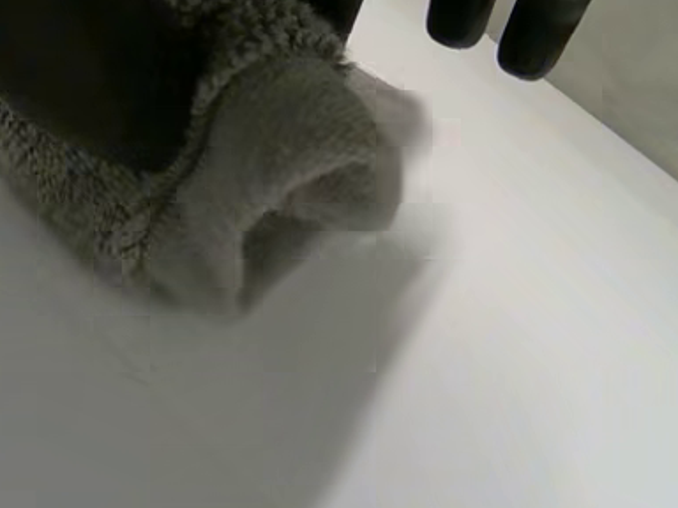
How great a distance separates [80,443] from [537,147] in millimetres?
390

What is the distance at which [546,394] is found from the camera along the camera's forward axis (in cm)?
38.2

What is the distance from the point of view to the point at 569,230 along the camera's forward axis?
0.479m

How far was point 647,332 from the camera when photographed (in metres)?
0.458

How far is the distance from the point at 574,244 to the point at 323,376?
0.234m

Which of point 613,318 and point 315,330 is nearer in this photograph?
point 315,330

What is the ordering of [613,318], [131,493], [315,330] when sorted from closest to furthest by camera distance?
1. [131,493]
2. [315,330]
3. [613,318]

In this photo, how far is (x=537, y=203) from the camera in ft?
1.566

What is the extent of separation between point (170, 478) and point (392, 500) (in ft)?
0.320

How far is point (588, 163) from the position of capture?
0.540 meters

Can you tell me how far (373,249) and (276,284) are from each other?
0.069 m

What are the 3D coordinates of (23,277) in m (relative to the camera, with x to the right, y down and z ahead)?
(-0.122, 0.009, 0.259)

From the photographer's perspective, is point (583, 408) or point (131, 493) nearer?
point (131, 493)

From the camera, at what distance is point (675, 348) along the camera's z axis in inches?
18.22

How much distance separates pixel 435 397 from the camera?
1.114ft

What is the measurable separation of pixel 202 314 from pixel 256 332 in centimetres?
2.6

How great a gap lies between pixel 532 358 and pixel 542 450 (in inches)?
2.05

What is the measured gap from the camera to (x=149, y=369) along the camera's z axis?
0.268 metres

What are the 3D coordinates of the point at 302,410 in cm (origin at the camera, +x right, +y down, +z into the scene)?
(-1.6, 6.6, 29.7)

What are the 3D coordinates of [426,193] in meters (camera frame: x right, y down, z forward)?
(0.051, -0.037, 0.423)

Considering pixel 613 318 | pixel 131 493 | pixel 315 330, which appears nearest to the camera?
pixel 131 493

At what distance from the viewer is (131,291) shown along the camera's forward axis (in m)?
0.280
